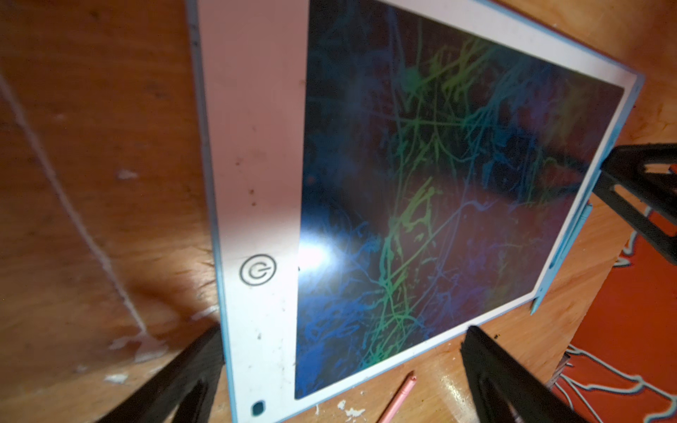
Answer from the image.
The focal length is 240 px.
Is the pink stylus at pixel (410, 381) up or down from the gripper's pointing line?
Down
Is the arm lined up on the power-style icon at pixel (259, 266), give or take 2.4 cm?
No
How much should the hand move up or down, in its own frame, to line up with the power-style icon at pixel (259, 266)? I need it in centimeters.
Up 2.9 cm
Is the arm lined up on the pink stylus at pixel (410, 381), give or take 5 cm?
No
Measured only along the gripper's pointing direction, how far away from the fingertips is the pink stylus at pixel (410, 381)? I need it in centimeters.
4.1 cm
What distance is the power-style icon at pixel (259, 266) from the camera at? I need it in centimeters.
8.9 cm
